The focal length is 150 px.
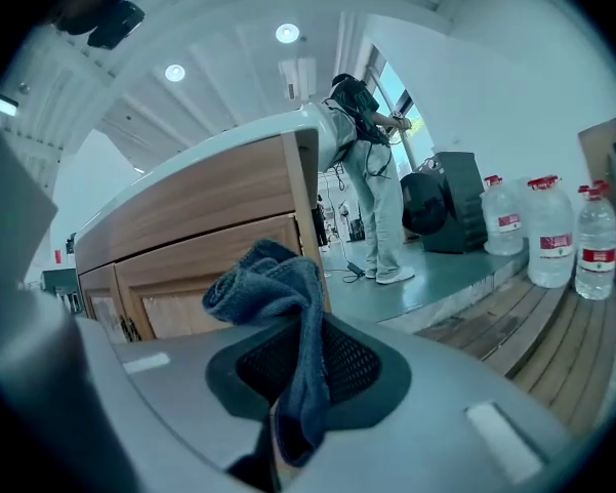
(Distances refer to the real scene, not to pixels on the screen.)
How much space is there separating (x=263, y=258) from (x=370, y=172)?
2.882ft

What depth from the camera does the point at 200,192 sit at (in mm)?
133

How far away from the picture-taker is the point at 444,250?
112.2cm

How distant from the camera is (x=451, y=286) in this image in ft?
1.848

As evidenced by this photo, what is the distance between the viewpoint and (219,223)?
5.27 inches

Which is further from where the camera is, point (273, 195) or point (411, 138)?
point (411, 138)

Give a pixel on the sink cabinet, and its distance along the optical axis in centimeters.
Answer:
(206, 253), 14.0 centimeters

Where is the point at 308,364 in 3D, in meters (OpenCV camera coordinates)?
(-0.001, 0.076, 0.086)

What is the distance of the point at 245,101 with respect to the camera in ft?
14.215

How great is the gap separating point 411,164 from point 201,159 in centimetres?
374.1

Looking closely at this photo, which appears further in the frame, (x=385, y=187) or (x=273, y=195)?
(x=385, y=187)

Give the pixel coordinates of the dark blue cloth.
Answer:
(269, 279)

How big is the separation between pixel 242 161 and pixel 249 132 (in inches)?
1.32

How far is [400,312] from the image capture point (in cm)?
53.6

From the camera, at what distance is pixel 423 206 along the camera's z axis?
126.8cm

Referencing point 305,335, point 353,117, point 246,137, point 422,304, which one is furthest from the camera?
point 353,117

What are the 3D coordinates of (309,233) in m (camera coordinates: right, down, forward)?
(0.001, -0.011, 0.125)

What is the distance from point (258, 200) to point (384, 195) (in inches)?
33.31

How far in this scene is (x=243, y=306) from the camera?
0.103 metres
